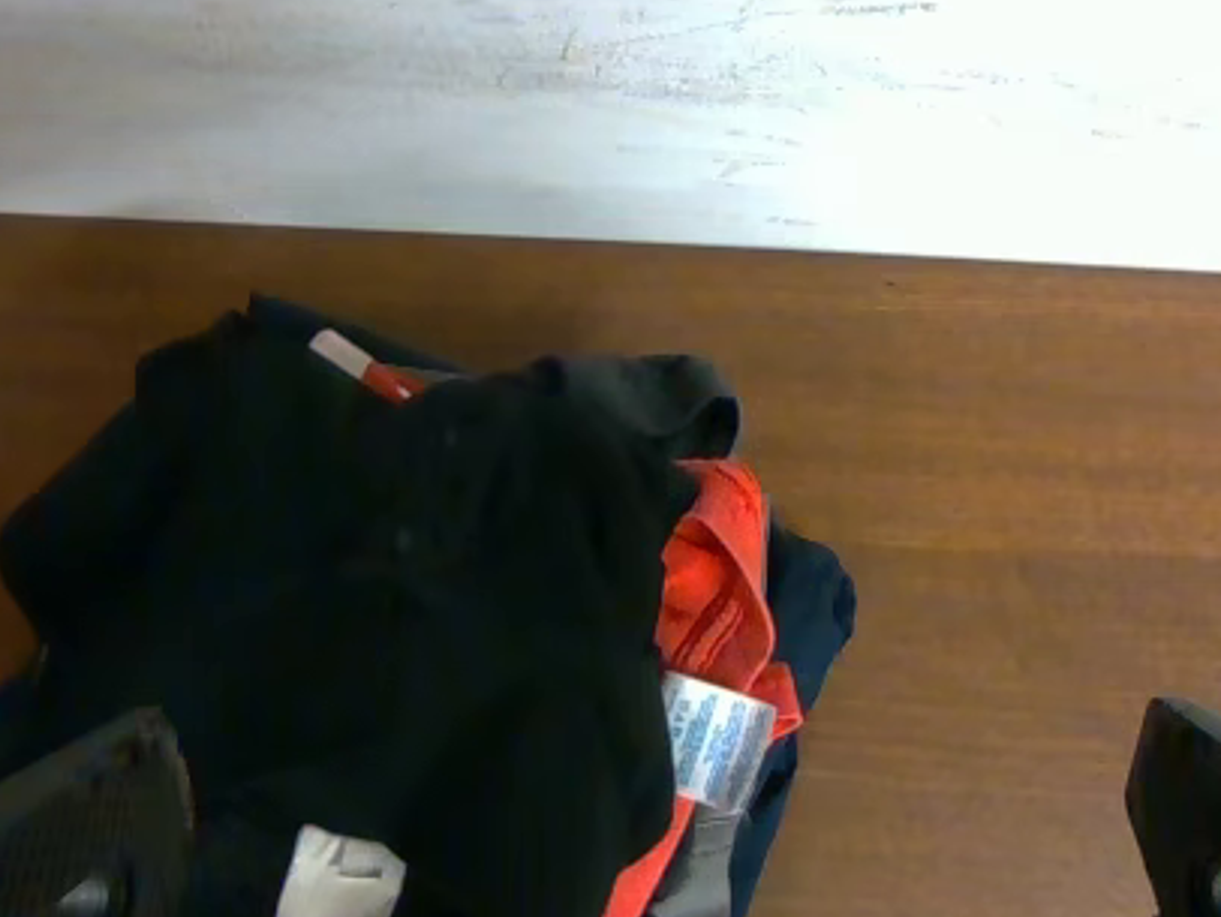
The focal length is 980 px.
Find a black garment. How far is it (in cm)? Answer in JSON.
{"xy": [326, 569], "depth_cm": 28.6}
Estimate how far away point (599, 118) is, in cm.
40.0
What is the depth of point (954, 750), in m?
0.416
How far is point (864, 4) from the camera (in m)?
0.335
